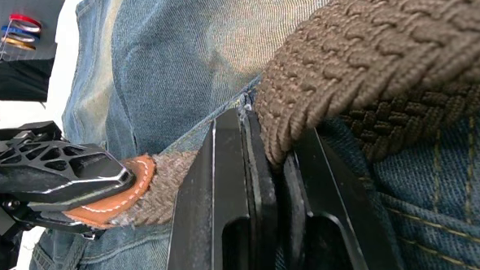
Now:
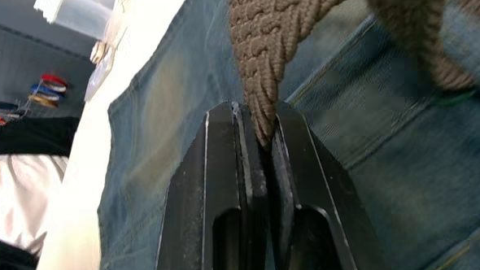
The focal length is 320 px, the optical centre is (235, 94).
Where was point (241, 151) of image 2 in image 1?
on the gripper
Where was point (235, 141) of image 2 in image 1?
on the gripper
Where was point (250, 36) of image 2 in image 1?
moved
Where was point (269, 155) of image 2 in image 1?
on the gripper
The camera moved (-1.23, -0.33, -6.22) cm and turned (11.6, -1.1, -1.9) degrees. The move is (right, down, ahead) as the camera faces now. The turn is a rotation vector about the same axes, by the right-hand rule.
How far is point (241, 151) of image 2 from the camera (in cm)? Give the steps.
In image 1: it moves with the camera, so can't triangulate
Estimated depth ≈ 6.8 cm
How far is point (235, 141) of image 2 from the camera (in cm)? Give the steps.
In image 1: it moves with the camera, so can't triangulate
Estimated depth ≈ 7.0 cm
